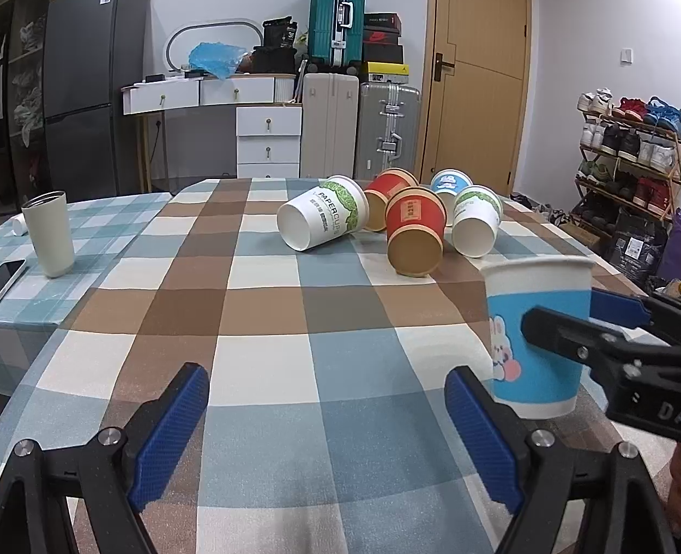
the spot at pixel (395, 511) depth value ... 13 centimetres
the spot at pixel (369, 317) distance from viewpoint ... 26 centimetres
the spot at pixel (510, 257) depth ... 39 centimetres
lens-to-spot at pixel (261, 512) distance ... 12 centimetres
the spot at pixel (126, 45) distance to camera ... 130 centimetres
